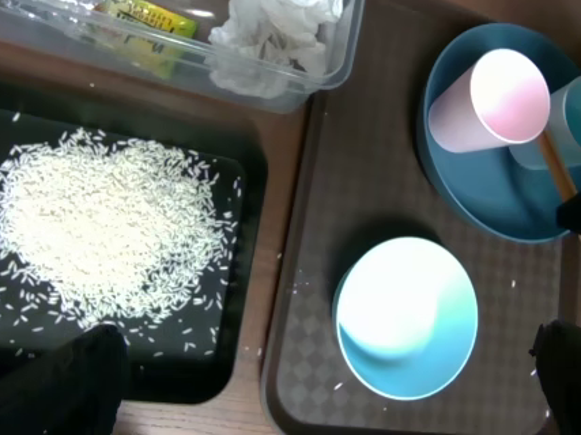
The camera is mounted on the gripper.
**Question:** How wide does the hand have to open to take the cup at pixel (x=490, y=110)?
**Answer:** 9.3 cm

**Question:** Tell me the distance from the viewpoint to the brown serving tray at pixel (x=369, y=201).
**Answer:** 38.6 cm

**Question:** Which lies at the greater depth: the cup at pixel (x=490, y=110) or the dark blue plate?
**Answer:** the dark blue plate

